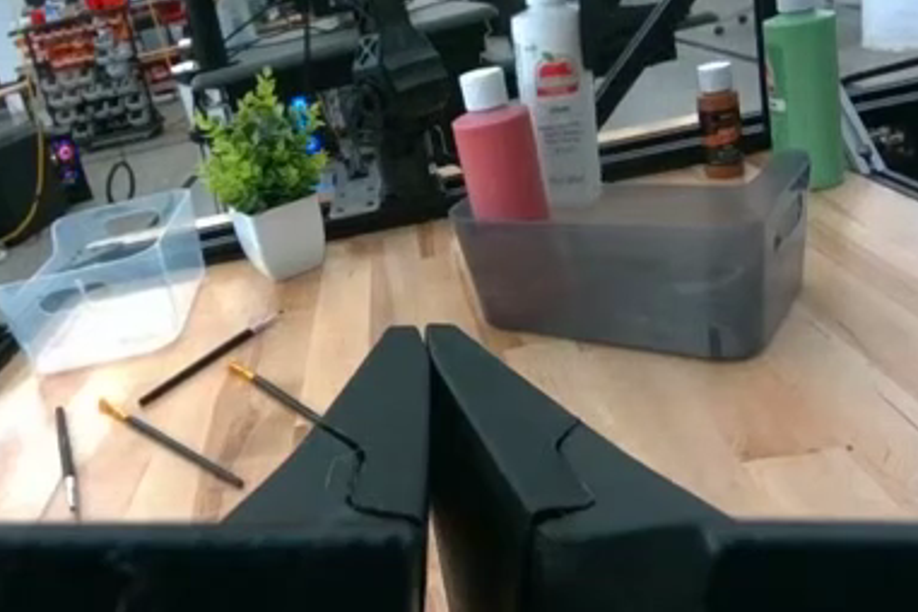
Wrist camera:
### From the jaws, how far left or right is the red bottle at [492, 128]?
7.9 cm to the right.

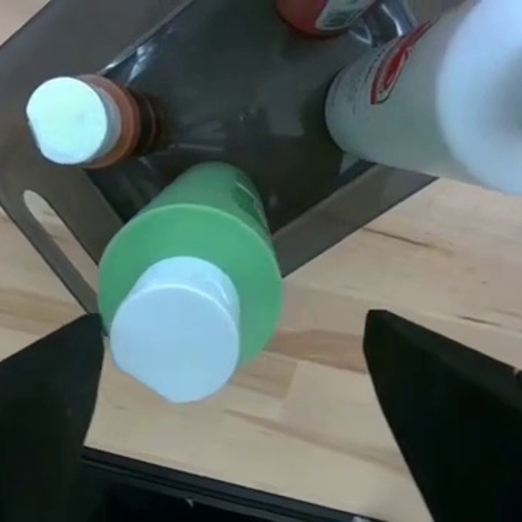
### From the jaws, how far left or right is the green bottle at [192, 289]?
1.3 cm to the left.

